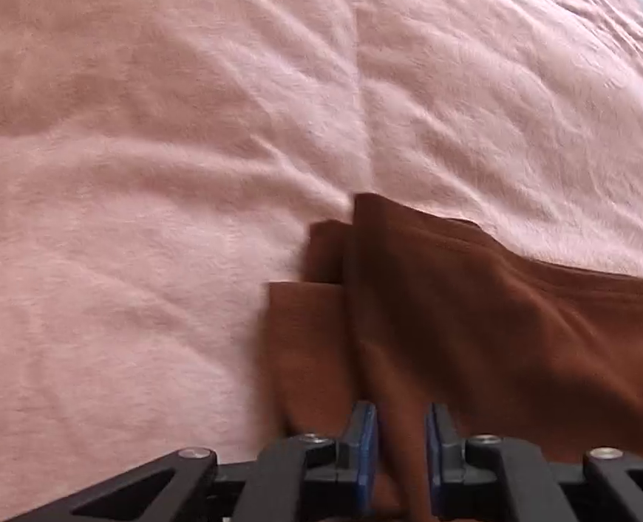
Please give distance of the spot at pixel (x=93, y=465) from the spot at pixel (x=45, y=419). Use centimeters. Digits only.

2.3

Give me the difference in range between the spot at pixel (x=475, y=8) and the spot at pixel (x=238, y=328), the first being farther. Use centimeters. Digits only.

18.5

Find the distance between the spot at pixel (x=184, y=331) and the camera. Use centimeters. Digits only.

20.8

